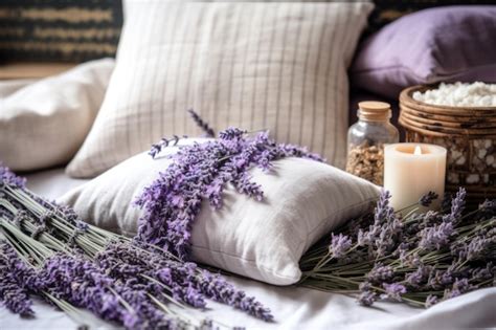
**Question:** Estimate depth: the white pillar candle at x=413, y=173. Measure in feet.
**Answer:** I'd say 4.2 feet.

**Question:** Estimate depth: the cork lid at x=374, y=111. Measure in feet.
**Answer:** I'd say 4.5 feet.

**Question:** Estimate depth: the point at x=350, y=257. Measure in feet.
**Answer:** I'd say 3.9 feet.

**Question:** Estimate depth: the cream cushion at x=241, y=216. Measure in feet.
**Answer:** I'd say 3.9 feet.

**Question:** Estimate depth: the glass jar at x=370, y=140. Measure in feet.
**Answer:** I'd say 4.6 feet.

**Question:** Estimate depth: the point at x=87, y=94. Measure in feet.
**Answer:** I'd say 5.5 feet.

